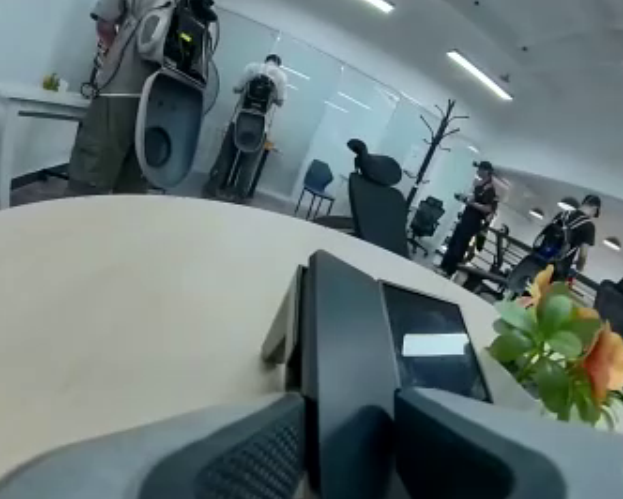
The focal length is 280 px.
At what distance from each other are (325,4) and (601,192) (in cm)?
495.0

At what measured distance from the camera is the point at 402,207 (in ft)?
4.141

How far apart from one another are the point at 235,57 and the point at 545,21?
13.744 feet

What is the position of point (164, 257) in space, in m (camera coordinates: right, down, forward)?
(-0.176, 0.009, 0.326)

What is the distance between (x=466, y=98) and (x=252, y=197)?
4.229 metres

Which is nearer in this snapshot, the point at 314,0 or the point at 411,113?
the point at 314,0

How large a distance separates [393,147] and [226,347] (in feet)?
16.211

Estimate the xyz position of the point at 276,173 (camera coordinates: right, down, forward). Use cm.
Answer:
(-54.9, -117.8, 435.8)

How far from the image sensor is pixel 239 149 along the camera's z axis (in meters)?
2.807

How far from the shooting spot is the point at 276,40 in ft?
11.893

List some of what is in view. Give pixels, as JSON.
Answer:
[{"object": "handset", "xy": [348, 347]}]

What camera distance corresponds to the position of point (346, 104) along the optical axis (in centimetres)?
417.1

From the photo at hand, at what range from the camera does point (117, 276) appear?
0.862ft

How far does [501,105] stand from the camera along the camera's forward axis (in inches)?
178.88

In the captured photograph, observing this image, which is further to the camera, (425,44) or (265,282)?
(425,44)

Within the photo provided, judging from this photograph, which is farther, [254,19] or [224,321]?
[254,19]

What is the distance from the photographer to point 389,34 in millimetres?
3790

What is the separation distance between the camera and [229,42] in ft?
11.550
